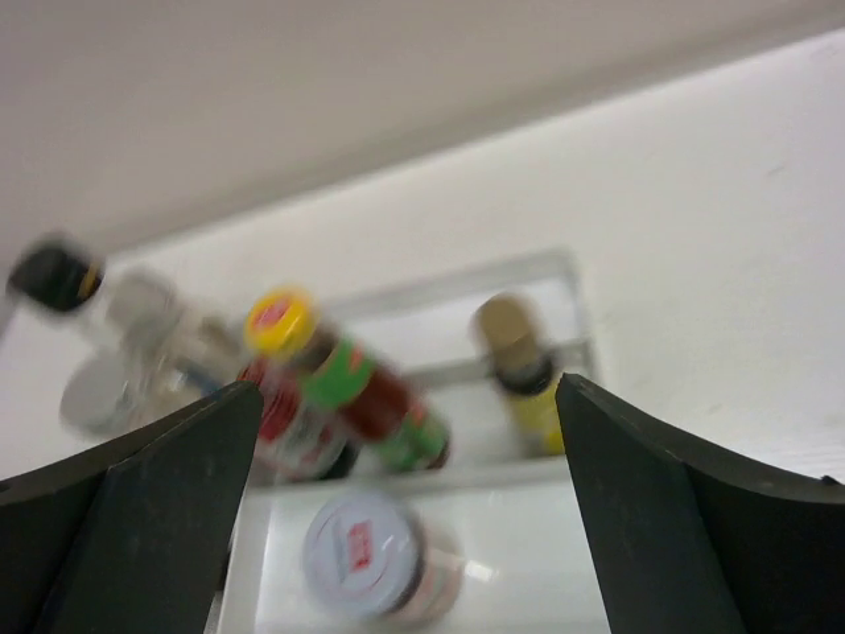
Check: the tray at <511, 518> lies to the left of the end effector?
No.

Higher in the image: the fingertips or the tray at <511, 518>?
The fingertips.

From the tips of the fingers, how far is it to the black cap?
17 cm.

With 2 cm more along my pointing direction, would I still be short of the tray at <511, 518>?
Yes.

